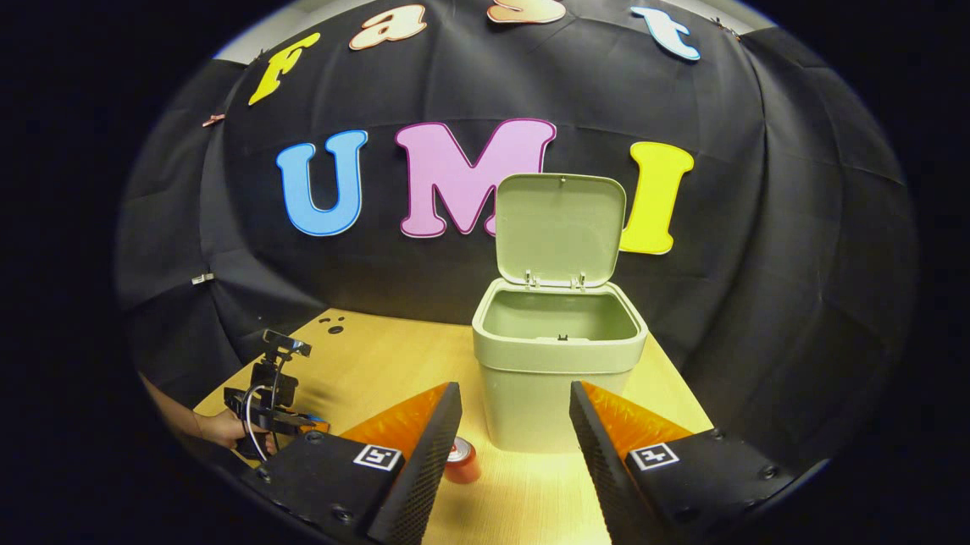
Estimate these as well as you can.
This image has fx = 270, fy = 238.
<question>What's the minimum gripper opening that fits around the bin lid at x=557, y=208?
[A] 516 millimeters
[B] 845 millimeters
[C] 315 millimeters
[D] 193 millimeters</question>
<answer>[D]</answer>
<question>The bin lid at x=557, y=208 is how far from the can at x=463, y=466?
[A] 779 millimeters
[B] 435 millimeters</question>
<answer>[B]</answer>
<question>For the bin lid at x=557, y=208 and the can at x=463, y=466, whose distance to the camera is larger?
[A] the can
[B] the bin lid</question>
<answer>[B]</answer>
